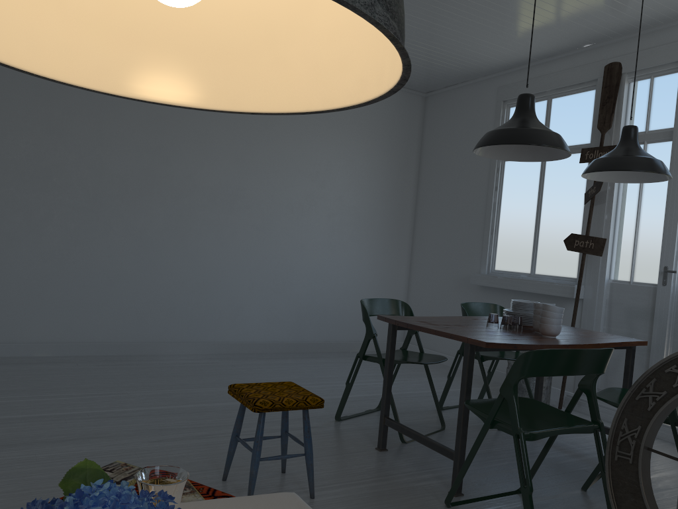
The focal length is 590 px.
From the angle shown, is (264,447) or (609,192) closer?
(264,447)

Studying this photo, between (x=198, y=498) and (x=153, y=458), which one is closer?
(x=198, y=498)

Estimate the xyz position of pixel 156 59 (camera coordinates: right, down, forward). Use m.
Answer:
(-0.31, -0.35, 0.99)

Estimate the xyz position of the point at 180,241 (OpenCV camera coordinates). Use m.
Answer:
(-1.81, -0.27, 6.72)

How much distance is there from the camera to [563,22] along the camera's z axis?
18.1 ft

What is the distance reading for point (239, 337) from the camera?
7161mm

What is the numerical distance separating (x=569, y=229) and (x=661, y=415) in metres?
3.76

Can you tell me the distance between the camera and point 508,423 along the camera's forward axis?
9.68 feet

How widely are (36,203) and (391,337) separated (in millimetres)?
4082

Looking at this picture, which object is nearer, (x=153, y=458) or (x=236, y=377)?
(x=153, y=458)

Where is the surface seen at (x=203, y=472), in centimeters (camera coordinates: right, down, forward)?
(-79, 121, 343)

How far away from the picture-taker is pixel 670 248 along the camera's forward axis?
5176mm

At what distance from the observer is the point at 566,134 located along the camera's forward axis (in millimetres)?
6298

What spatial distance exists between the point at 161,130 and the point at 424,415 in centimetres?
415

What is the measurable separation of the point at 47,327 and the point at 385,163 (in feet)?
15.2

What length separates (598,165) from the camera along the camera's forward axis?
4522 millimetres

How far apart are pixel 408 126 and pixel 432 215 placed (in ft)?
4.32

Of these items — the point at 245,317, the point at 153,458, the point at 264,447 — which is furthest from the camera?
the point at 245,317

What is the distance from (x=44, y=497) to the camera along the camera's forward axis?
294 cm

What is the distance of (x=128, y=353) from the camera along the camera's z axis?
256 inches

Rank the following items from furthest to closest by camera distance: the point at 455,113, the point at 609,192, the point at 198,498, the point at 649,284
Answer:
1. the point at 455,113
2. the point at 609,192
3. the point at 649,284
4. the point at 198,498

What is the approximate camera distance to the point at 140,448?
3.72 meters

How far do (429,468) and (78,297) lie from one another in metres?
4.23
